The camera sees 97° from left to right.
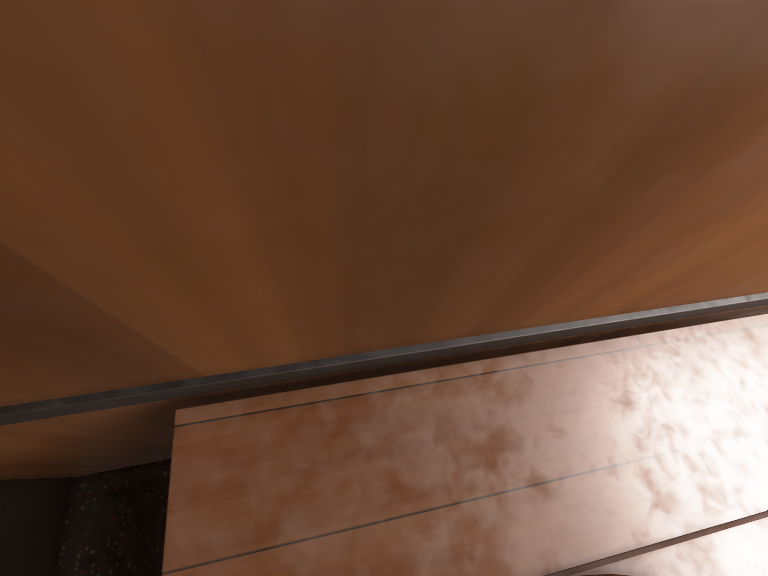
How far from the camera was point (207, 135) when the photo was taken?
0.422 ft

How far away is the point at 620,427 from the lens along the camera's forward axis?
0.459 m

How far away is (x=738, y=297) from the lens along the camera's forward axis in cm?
51.9

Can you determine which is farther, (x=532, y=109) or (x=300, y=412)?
(x=300, y=412)

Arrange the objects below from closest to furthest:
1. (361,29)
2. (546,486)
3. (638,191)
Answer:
(361,29)
(638,191)
(546,486)

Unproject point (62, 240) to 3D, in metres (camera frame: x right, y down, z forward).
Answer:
(-0.153, -0.023, 0.163)

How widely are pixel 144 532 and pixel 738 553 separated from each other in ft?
4.218

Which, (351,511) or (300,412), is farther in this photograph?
(300,412)

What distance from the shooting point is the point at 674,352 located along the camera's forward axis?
0.520 meters

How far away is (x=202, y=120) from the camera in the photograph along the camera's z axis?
12.3cm

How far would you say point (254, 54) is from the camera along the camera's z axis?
0.107 metres

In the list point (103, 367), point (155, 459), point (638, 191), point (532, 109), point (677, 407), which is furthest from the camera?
point (155, 459)

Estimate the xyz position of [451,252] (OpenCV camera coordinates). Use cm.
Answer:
(4.7, -2.5, 24.0)

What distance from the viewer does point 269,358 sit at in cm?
37.3

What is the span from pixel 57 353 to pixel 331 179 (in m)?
0.275

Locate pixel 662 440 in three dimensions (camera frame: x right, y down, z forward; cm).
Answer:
(37.2, 20.4, 45.7)

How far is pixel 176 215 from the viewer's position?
162 mm

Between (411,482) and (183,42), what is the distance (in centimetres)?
43.7

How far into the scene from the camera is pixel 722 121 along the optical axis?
0.568 ft

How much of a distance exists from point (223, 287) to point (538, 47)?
0.210 metres

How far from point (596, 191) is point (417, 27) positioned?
0.155m

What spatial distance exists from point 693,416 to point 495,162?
1.779 feet

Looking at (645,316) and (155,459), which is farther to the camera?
(155,459)
